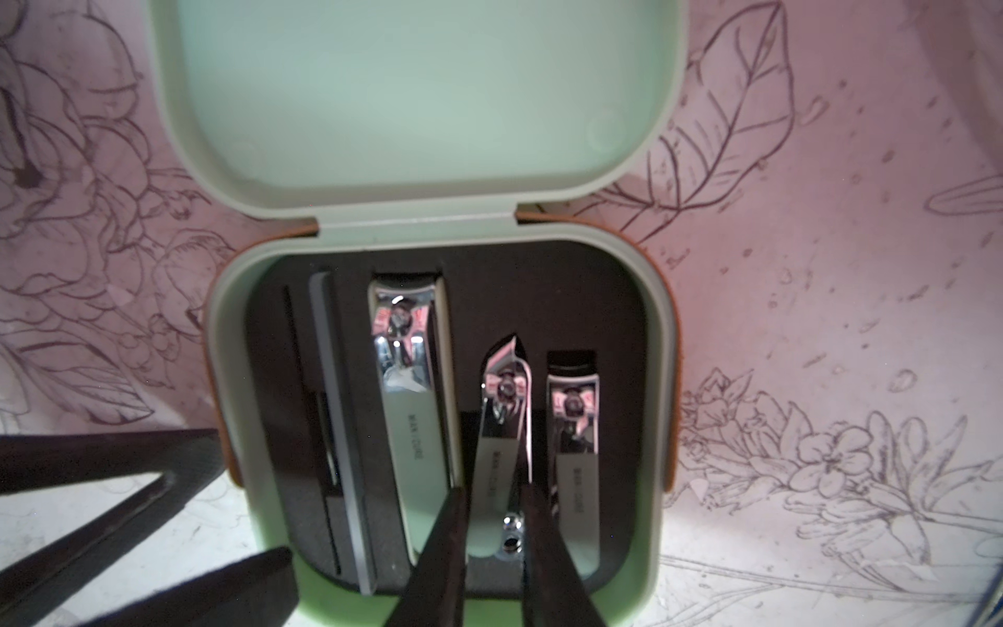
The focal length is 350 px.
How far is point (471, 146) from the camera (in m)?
0.080
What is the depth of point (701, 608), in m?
0.115
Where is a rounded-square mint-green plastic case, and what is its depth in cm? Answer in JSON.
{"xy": [392, 118], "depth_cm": 8.0}
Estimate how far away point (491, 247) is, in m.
0.081
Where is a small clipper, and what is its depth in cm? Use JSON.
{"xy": [572, 380], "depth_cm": 8.7}
